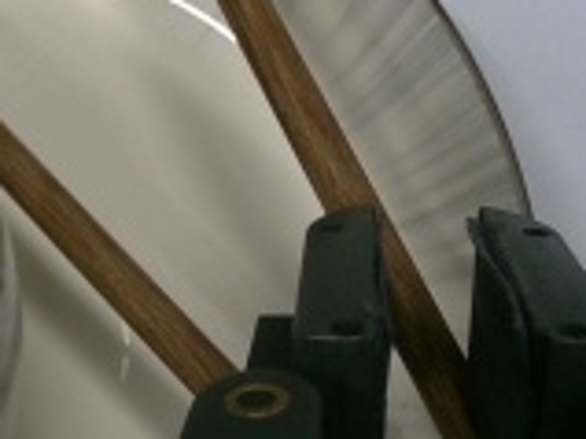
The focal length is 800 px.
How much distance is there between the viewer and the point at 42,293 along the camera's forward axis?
0.126 m

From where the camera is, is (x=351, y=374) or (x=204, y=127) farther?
(x=204, y=127)

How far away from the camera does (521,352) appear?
0.078 metres

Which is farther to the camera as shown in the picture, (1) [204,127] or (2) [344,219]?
(1) [204,127]

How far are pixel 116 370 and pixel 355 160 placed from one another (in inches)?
1.93

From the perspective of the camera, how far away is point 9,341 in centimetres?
8.1

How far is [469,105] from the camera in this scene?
10.8 centimetres

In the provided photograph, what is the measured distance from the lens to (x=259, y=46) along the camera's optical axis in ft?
0.376

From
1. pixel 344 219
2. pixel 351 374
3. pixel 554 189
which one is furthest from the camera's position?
pixel 554 189

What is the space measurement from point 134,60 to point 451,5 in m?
0.064

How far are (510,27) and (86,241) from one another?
0.298 feet

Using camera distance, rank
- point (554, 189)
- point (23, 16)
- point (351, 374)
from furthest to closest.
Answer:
point (554, 189), point (23, 16), point (351, 374)

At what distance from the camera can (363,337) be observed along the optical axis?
0.075 metres

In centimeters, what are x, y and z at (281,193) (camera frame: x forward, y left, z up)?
(12.9, 0.1, 0.4)

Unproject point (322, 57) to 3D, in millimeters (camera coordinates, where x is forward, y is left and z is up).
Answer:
(120, -5, 24)

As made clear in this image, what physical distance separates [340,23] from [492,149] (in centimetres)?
3.0

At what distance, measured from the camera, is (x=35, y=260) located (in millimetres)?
126

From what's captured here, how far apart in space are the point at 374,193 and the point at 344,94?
1.6 centimetres

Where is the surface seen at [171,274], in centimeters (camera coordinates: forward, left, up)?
(12.9, 1.9, -0.9)

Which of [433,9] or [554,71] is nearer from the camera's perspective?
[433,9]

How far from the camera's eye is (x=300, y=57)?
11.9 cm

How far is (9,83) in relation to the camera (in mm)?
130
